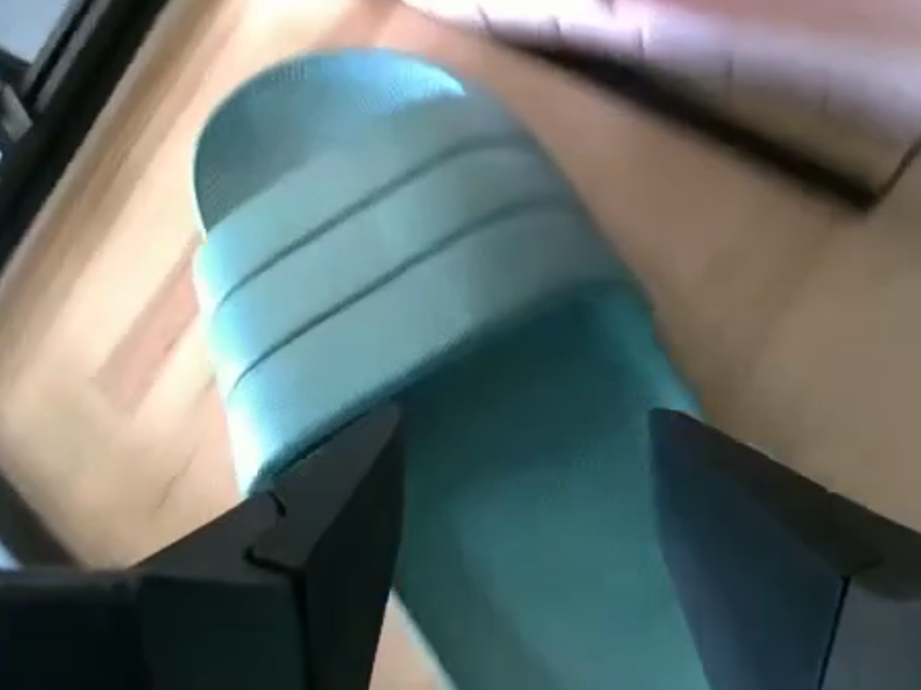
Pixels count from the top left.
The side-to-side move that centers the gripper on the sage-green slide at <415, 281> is 2 centimeters left.
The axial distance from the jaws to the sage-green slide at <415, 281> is 4 centimeters.
